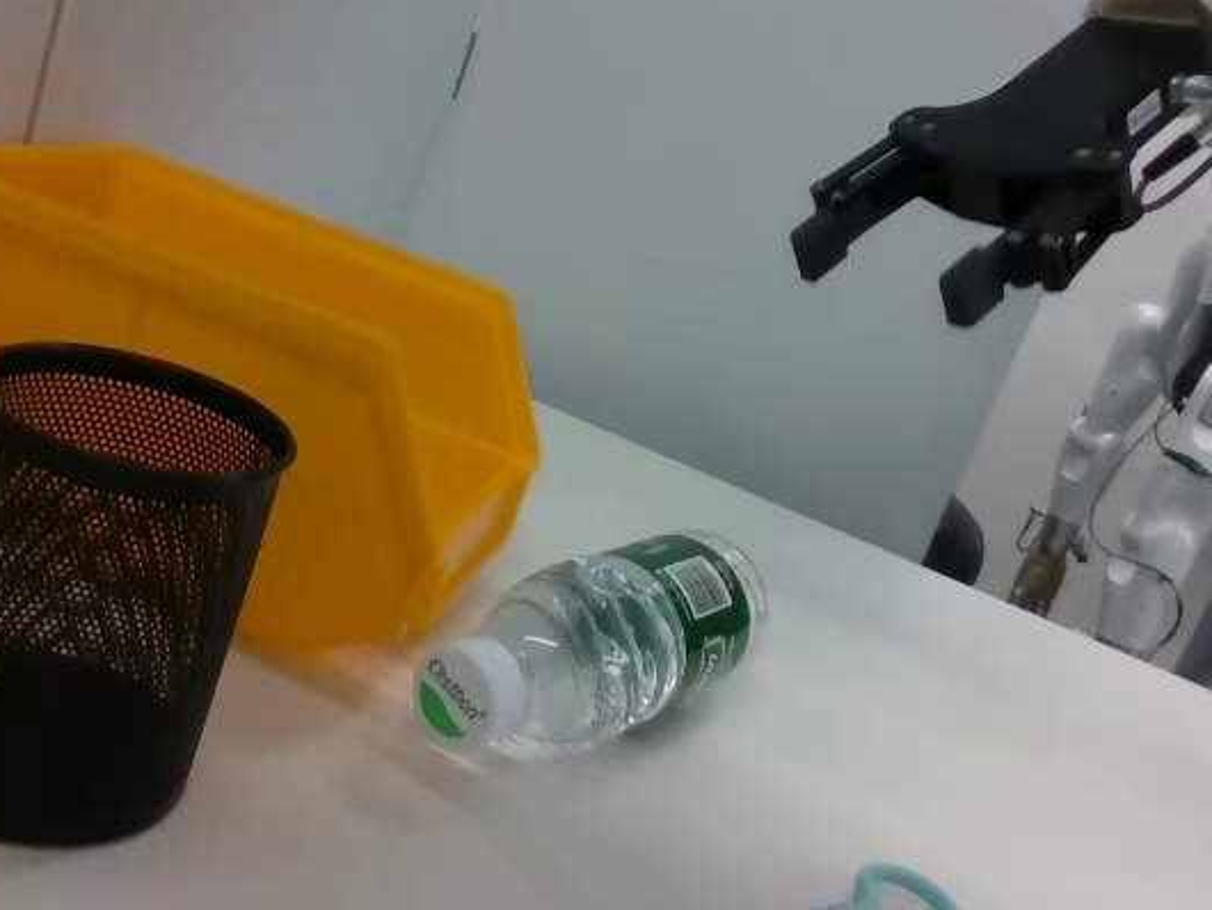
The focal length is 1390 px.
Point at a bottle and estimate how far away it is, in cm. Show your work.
Pixel: (609, 636)
Edges: (553, 567), (627, 727)
Apparent span = √((627 - 553)² + (727 - 567)²) = 176 px
True span ≈ 5.8 cm
Depth = focal length × true span / apparent span = 1390 × 5.8 / 176 = 45.8 cm
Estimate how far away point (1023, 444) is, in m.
2.334
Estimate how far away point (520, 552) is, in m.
0.629
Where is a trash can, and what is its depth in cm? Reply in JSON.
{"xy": [110, 488], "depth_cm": 31.7}
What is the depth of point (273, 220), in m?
0.567
